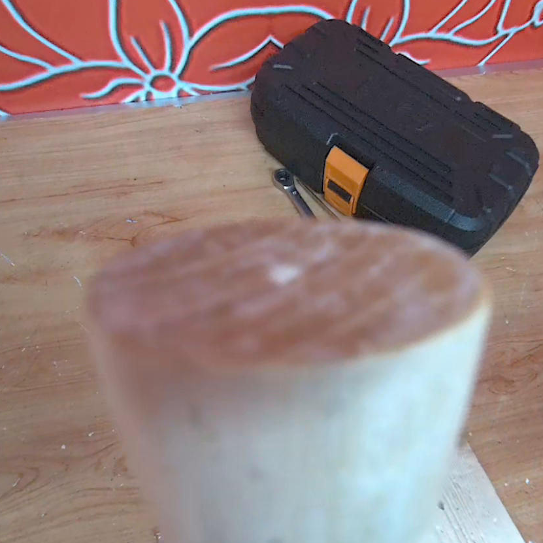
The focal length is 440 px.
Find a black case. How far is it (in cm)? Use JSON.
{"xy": [451, 160], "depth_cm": 36.0}
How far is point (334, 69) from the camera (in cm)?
39.3
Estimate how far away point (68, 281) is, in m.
0.359
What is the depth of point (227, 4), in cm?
41.1
